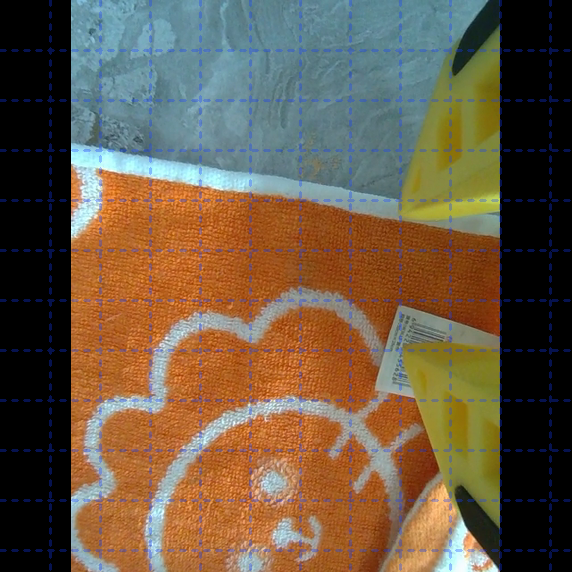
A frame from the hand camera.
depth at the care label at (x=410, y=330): 12 cm
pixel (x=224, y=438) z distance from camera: 13 cm
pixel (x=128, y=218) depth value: 12 cm
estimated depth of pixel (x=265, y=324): 12 cm
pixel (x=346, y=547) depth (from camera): 13 cm
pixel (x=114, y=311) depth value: 12 cm
